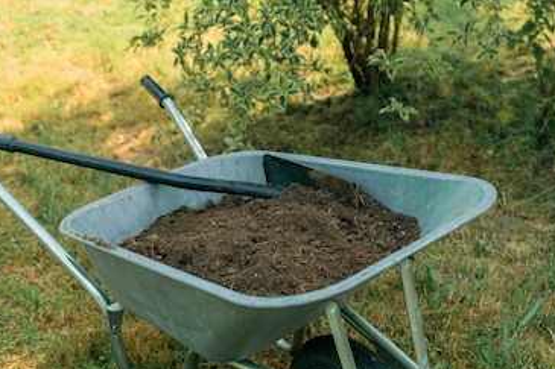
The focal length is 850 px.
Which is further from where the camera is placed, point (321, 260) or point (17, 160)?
point (17, 160)

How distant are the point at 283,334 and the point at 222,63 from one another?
173cm

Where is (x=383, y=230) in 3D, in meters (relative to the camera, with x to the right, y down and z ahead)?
(0.31, 0.13, 2.44)

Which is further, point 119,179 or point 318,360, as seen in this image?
point 119,179

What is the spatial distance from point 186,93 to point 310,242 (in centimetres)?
324

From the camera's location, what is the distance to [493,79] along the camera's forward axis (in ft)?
16.6

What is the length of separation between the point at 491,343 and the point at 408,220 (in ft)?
2.21

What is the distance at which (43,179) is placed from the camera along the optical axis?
14.0 feet

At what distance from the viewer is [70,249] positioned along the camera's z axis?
11.9ft

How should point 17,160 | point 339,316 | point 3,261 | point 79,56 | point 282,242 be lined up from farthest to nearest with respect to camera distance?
point 79,56 → point 17,160 → point 3,261 → point 282,242 → point 339,316

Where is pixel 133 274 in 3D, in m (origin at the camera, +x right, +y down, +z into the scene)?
(-0.36, 0.23, 2.14)

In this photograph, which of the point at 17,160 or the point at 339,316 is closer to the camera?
the point at 339,316

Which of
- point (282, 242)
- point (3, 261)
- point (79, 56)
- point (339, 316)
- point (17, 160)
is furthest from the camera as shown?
point (79, 56)

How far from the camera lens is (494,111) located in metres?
4.59

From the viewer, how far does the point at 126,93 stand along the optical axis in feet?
18.1

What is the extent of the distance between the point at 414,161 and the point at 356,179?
63.3 inches

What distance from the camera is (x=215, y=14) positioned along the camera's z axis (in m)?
3.37

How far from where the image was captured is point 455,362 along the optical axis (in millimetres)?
2770

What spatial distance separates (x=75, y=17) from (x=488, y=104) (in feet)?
13.0

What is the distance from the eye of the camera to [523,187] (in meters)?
3.89

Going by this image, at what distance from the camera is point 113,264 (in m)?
2.21

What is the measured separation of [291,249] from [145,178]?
0.54 metres

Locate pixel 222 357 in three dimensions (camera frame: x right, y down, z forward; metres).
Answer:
(-0.14, 0.44, 2.14)
